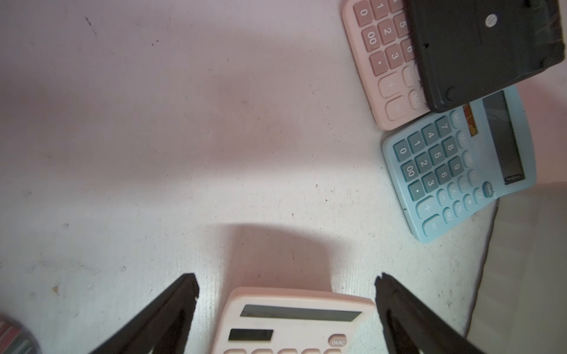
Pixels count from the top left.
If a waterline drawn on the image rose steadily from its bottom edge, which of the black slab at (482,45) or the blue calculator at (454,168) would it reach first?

the blue calculator

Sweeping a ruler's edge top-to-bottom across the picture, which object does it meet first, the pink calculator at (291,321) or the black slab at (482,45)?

the black slab

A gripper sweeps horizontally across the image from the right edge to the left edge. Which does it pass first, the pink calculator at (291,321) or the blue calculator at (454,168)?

the blue calculator

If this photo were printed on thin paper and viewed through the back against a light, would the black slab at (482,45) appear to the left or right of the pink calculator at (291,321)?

left

